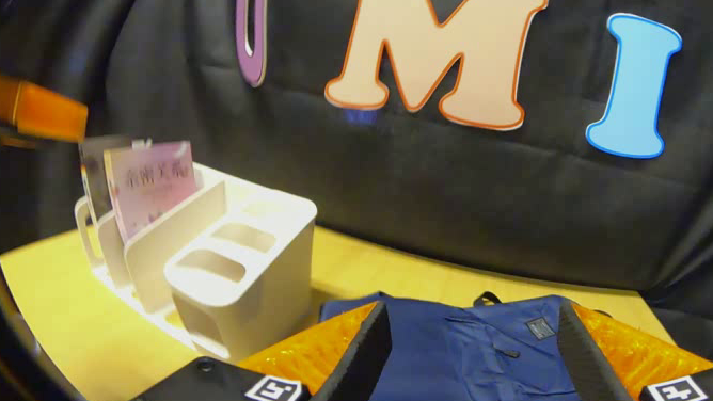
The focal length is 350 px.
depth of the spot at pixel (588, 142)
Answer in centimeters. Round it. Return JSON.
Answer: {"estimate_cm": 47}
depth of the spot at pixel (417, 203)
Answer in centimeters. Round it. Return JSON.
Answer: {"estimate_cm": 65}
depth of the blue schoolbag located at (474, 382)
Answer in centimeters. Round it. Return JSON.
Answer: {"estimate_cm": 31}
